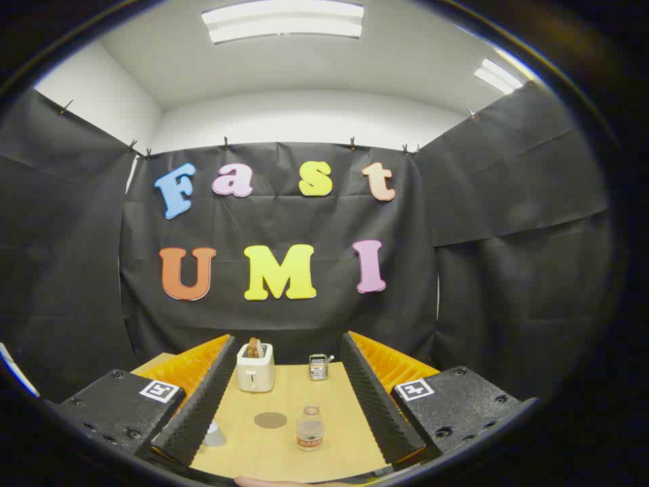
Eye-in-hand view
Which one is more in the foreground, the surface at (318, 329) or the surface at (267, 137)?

The surface at (318, 329)

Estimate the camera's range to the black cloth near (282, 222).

1.126 m

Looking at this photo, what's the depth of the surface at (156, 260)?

0.949 m

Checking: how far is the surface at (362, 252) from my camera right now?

1.137 m

